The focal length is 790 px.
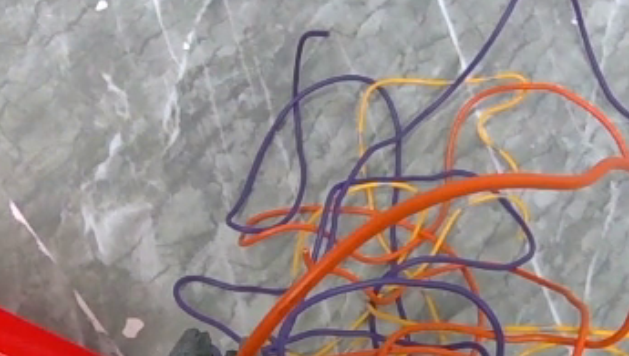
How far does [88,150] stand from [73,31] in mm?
47

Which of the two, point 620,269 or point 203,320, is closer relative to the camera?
point 203,320

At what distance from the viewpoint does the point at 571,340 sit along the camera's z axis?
0.269 m

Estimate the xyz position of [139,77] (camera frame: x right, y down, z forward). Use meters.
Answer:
(-0.064, -0.036, 0.287)

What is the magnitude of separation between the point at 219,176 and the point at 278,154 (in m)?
0.022

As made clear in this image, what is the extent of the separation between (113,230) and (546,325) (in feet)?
0.496

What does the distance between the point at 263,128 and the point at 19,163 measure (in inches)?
3.42

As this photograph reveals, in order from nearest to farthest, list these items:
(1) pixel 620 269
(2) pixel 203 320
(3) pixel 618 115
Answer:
(2) pixel 203 320 < (1) pixel 620 269 < (3) pixel 618 115

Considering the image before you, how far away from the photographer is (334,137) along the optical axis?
0.287 meters

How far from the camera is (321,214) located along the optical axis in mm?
275

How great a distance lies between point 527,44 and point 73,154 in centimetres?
17.3

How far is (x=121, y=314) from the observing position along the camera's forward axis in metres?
0.256

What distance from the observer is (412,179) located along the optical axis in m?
0.282

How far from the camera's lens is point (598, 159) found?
295 millimetres

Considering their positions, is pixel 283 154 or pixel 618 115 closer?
pixel 283 154

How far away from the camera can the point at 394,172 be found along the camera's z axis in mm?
285

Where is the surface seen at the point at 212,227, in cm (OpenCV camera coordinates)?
(-3.6, 1.7, 27.0)

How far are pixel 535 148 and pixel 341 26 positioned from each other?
0.084 meters

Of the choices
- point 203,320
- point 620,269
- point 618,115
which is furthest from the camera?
point 618,115

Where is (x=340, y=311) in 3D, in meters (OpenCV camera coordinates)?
(0.008, 0.045, 0.264)

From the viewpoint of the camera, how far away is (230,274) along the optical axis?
26.5 centimetres

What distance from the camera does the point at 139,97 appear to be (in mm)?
284
